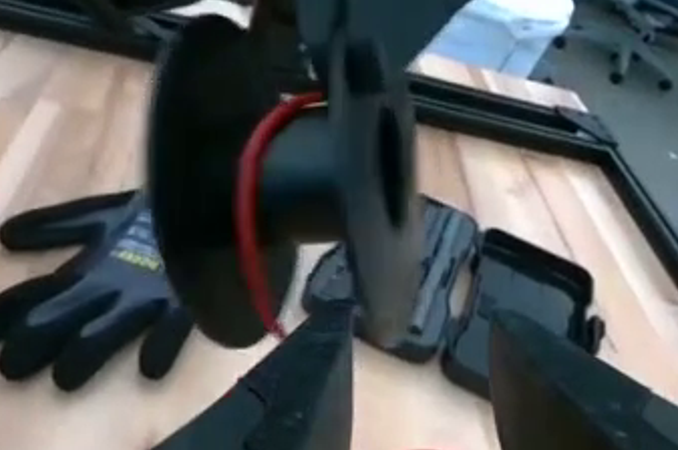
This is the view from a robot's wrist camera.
If you want to line up with the glove, is it a left or a right move?
left

If you want to line up with the small black spool seen at (334, 183), is it a left or a right move?
left

How deep is the glove relative to the fingertips, in the gripper's pointing direction? (in centimeters) Round it. Say it as you would aloud.
nineteen centimetres

Should the arm shift up or down, in the image from its camera, to be aimed at the small black spool seen at (334, 183)?
up

